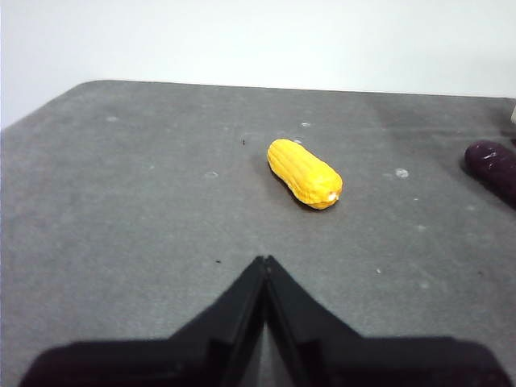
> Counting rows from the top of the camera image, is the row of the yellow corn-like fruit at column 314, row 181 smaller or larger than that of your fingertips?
smaller
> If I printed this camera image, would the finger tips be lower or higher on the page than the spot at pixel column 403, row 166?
lower
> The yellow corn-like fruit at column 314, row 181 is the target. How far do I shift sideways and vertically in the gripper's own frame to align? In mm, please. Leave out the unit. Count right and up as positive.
49, -44
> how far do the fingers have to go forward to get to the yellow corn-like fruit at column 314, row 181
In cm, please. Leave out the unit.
23.8
